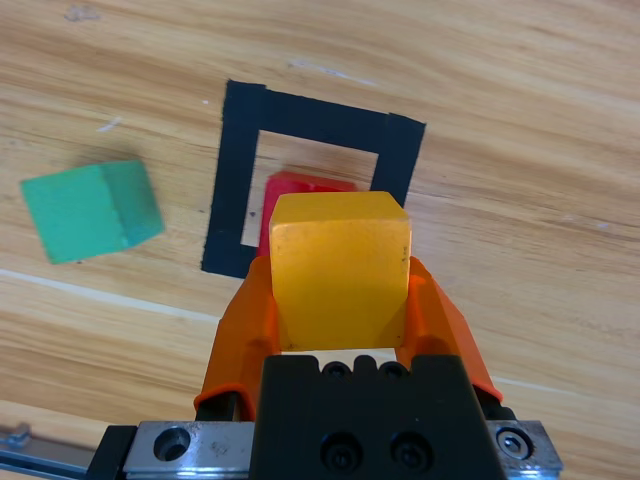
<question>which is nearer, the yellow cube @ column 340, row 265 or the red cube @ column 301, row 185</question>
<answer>the yellow cube</answer>
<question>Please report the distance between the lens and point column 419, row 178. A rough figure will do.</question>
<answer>8 inches</answer>
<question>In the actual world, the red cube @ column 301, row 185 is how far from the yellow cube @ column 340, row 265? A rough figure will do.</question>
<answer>4 inches</answer>
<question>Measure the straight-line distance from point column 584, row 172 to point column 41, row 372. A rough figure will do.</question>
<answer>13 inches</answer>
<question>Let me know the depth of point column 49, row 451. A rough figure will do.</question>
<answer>10 inches</answer>
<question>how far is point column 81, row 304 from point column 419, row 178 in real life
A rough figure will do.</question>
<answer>8 inches</answer>
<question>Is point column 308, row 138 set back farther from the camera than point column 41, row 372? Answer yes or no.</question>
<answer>no</answer>
